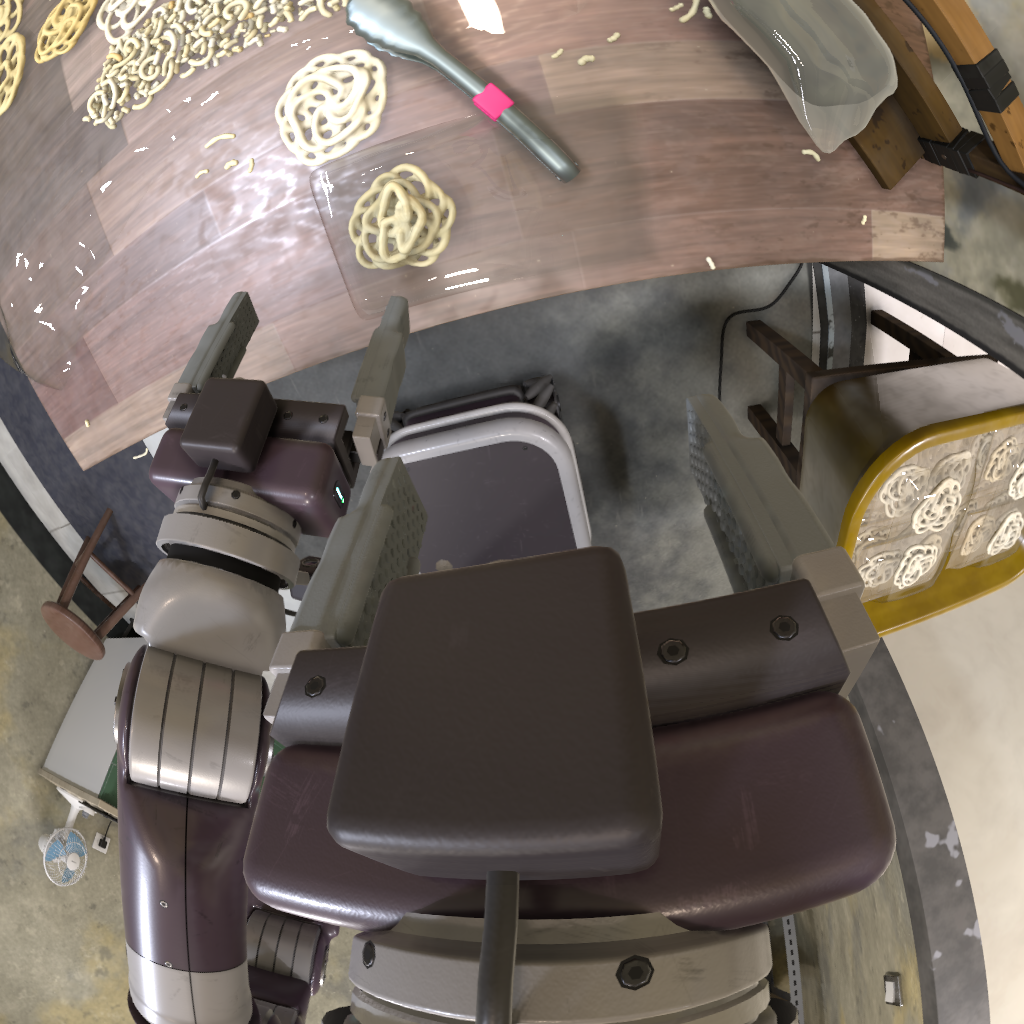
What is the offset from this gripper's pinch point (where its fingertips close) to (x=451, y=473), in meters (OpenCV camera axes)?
(-0.121, -0.052, 0.698)

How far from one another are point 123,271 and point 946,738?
6.698ft

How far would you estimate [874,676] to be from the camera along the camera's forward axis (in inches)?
34.13

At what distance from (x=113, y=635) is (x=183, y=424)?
235.1 cm

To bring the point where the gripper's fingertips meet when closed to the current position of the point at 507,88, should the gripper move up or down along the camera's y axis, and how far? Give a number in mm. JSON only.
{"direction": "up", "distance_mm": 299}

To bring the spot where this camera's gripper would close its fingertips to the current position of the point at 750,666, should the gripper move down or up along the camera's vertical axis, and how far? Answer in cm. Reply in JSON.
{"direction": "down", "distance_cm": 3.9}

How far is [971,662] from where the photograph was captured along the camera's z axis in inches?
40.01

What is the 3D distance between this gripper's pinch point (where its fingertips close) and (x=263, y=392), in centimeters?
12.3

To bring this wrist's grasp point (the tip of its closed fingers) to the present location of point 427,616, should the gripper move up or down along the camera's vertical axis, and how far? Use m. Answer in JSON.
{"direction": "down", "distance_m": 0.030}

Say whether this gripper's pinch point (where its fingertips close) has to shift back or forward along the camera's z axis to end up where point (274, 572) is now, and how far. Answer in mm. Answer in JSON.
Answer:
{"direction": "forward", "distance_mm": 23}

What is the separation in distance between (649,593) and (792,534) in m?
1.41

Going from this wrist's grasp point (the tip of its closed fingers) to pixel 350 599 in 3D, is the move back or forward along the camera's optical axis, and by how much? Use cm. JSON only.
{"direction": "back", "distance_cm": 4.9}

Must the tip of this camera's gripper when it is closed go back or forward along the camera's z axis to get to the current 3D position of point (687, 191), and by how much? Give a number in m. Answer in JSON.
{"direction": "forward", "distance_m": 0.144}

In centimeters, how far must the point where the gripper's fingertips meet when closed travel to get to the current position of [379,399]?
9.9

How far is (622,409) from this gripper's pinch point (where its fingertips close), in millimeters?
928

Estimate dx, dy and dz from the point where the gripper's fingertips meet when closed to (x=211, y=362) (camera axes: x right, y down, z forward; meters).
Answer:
(-0.176, -0.064, 0.059)

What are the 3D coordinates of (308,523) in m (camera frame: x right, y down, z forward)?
(-0.093, 0.005, 0.204)

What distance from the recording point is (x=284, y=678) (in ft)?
0.30

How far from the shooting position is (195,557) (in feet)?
0.53

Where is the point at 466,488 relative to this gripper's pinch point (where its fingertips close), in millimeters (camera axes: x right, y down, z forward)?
(-96, -26, 719)
